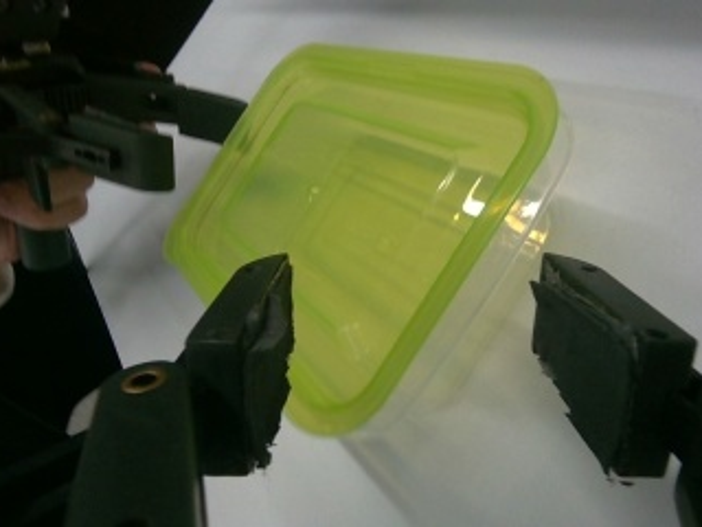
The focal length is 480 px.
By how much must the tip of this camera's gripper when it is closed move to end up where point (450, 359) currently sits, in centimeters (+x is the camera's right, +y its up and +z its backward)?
(2.0, -2.4, -4.8)

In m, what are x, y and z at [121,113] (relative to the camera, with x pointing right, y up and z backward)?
(-0.114, 0.075, -0.242)

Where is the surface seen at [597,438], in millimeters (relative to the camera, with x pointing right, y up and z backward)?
(42, -30, -78)

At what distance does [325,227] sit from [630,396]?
0.544 feet

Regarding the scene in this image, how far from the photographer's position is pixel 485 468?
138 millimetres

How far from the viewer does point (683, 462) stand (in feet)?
0.222

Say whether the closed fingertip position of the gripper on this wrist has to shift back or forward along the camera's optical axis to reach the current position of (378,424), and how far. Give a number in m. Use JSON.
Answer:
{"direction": "forward", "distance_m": 0.056}

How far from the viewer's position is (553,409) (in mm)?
133

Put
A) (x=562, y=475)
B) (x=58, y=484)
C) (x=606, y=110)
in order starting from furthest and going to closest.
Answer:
1. (x=606, y=110)
2. (x=562, y=475)
3. (x=58, y=484)

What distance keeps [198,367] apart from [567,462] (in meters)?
0.105

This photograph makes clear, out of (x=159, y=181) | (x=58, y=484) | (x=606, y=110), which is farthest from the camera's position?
(x=159, y=181)

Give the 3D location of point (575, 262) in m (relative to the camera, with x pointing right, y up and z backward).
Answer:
(0.046, 0.000, -0.096)

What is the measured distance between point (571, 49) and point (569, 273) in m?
0.129

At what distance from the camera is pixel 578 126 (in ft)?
0.537

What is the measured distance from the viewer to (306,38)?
1.050ft

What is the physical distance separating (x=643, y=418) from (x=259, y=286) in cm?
6.7

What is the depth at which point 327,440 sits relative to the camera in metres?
0.179

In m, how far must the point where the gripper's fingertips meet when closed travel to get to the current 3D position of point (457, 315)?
0.059

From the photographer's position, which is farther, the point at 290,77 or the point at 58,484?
the point at 290,77

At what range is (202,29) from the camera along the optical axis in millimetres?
454

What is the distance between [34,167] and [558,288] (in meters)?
0.197

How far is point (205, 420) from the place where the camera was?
7.4 centimetres

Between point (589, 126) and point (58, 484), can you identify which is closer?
point (58, 484)

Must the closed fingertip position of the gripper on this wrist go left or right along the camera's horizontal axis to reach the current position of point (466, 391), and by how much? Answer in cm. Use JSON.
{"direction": "right", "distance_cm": 2.3}

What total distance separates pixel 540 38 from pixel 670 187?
90mm

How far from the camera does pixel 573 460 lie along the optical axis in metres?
0.124

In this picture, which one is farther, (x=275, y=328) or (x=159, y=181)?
(x=159, y=181)
